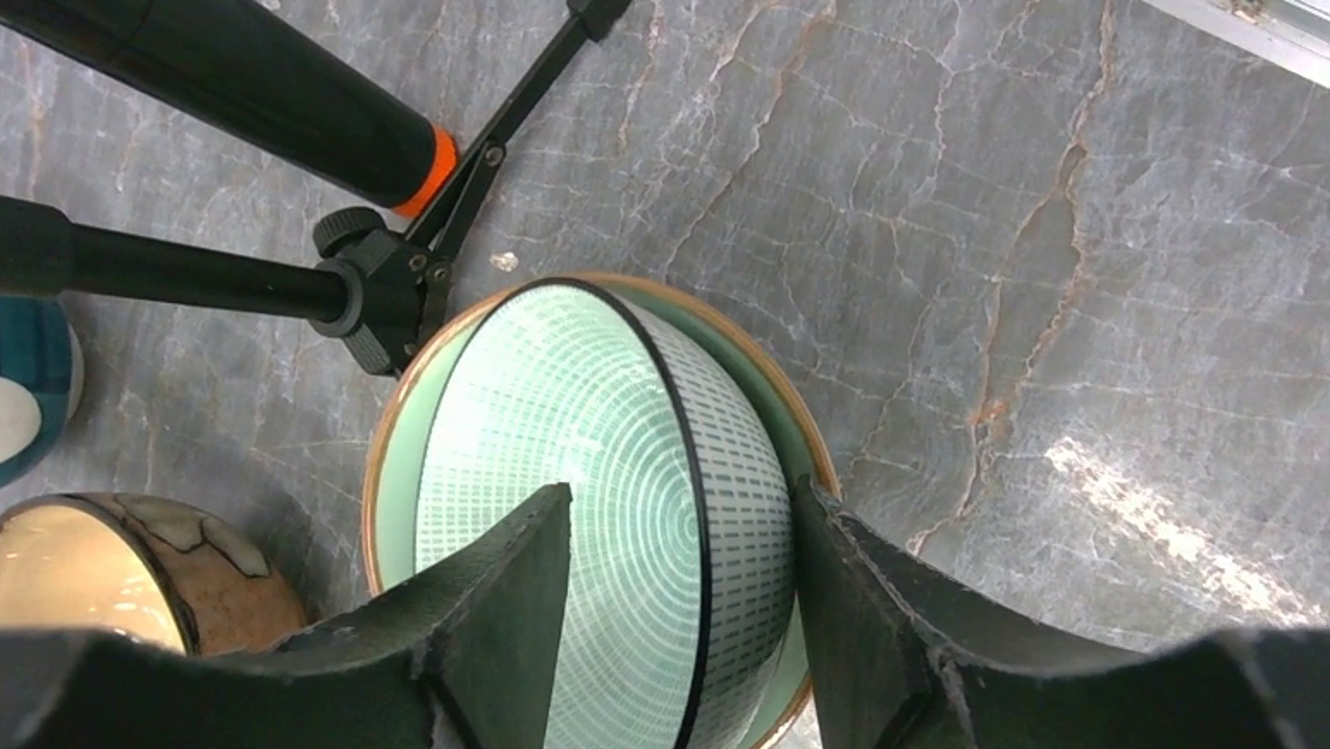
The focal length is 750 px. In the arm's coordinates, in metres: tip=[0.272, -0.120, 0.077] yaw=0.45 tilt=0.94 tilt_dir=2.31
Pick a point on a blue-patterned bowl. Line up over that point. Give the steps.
Blue-patterned bowl: at (21, 348)
Spot straight below the gripper: (775, 473)
Error right in the image ≈ -0.289 m
Error up in the image ≈ 0.043 m
Image right, in the arm's axes = (cos(yaw), sin(yaw)) = (cos(0.45), sin(0.45)) = (0.900, 0.435)
Image up, in the arm's axes = (-sin(yaw), cos(yaw)) = (-0.435, 0.900)
Move = error right × image right + error up × image up = -0.289 × (0.900, 0.435) + 0.043 × (-0.435, 0.900) = (-0.279, -0.087) m
Goal = tip + move = (0.272, -0.120) + (-0.279, -0.087) = (-0.007, -0.207) m
Distance to move = √((-0.279)² + (-0.087)²) = 0.292 m
Lined up before the move (within 0.02 m)? 0.292 ≥ 0.02, so no
